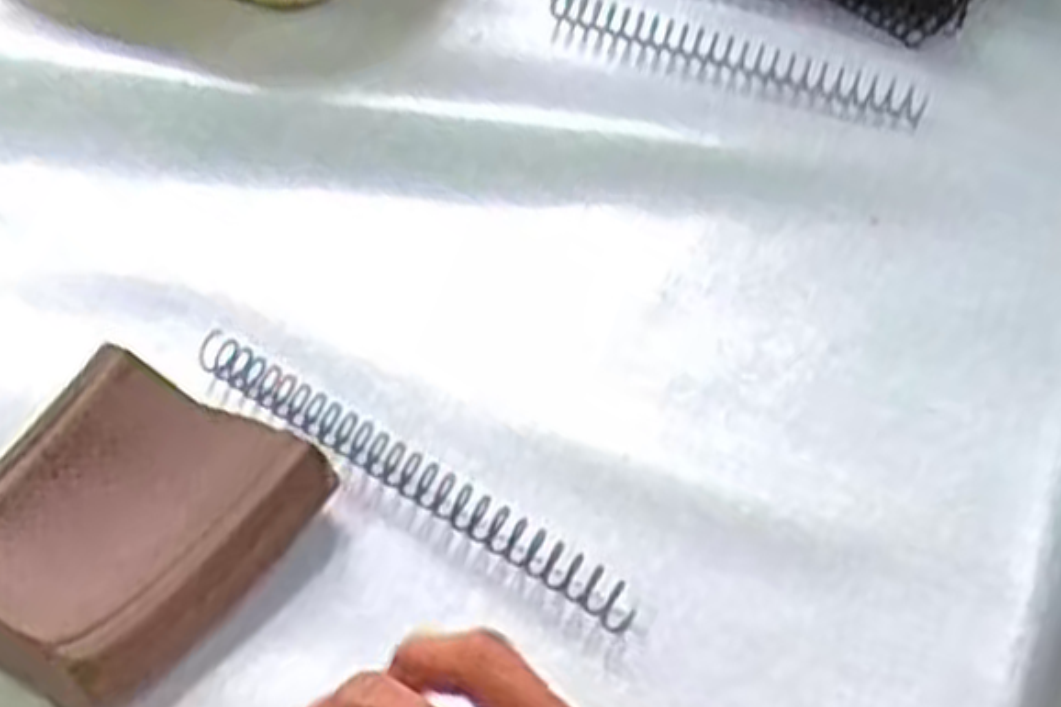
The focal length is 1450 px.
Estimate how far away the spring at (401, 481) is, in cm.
41.3
